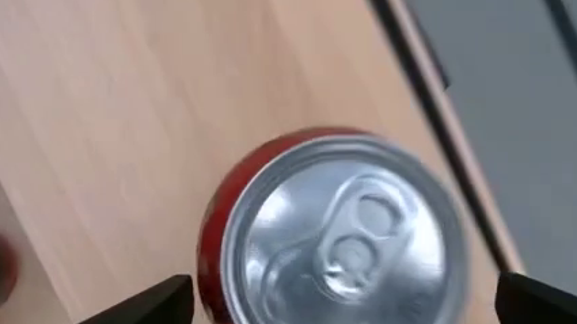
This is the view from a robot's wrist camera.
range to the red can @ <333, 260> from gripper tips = 1.0 cm.
